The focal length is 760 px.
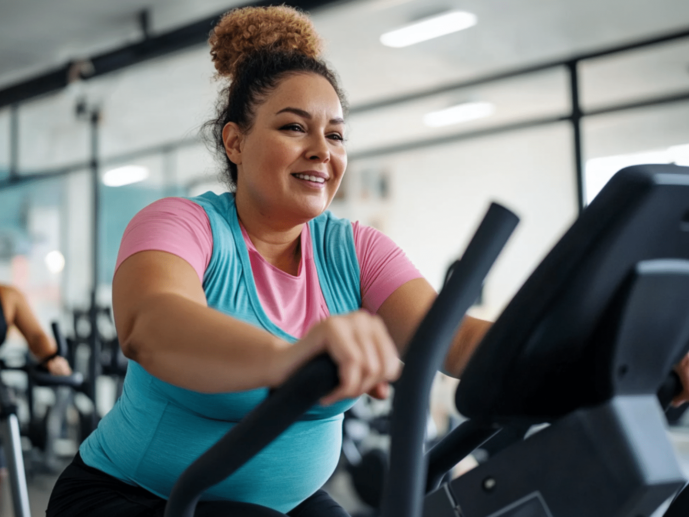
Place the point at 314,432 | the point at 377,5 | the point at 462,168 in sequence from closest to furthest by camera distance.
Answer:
the point at 314,432
the point at 377,5
the point at 462,168

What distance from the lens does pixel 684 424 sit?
5526mm

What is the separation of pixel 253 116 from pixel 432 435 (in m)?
3.27

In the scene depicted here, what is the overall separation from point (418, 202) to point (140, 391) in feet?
17.5

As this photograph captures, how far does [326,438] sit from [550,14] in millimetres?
4465

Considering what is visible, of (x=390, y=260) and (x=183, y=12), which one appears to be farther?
(x=183, y=12)

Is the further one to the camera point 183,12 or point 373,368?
point 183,12

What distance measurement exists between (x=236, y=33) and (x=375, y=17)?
3.87m

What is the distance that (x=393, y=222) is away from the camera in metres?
6.52

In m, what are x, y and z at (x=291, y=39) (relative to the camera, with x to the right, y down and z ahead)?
(-0.09, -0.38, 1.31)

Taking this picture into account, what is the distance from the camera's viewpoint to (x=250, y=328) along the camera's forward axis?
27.7 inches

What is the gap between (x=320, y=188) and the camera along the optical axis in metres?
1.16

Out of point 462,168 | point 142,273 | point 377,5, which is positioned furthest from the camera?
point 462,168

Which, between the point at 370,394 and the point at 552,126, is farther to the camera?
the point at 552,126

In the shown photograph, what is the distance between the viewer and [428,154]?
6033mm

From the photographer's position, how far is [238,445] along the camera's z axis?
64 cm

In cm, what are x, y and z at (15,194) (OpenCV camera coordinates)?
(-324, -63, 753)

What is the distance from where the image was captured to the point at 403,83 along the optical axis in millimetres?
6194

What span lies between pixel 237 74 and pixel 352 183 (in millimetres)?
5339

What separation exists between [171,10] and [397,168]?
216 cm

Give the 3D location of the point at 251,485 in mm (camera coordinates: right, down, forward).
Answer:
(-126, 310, 1036)

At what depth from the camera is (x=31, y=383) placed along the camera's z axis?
11.1ft

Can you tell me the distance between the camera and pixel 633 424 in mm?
673
